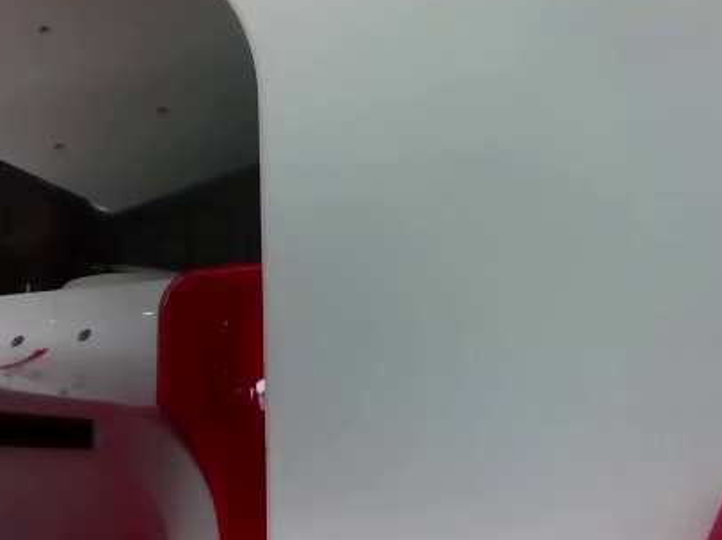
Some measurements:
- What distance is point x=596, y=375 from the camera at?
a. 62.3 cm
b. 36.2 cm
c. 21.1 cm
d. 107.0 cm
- c
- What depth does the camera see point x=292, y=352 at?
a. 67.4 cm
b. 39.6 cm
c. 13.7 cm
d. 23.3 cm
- d
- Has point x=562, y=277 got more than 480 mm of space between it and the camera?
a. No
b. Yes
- a
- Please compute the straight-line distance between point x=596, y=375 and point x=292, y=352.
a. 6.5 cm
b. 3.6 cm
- a
